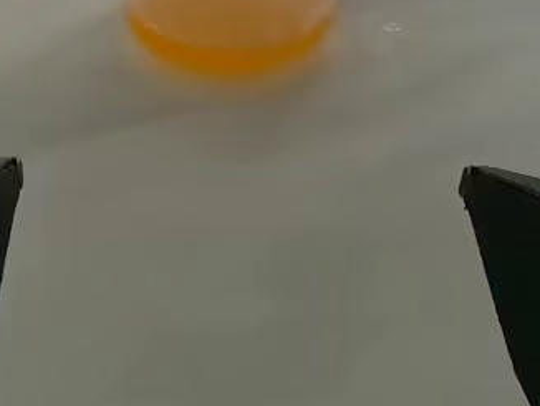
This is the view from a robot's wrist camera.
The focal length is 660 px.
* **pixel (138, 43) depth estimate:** 10.0 inches
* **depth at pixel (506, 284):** 3.6 inches
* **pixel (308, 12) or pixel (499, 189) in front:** pixel (499, 189)
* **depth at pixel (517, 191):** 3.6 inches
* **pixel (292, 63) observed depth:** 9.9 inches
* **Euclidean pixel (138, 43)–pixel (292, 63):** 2.4 inches
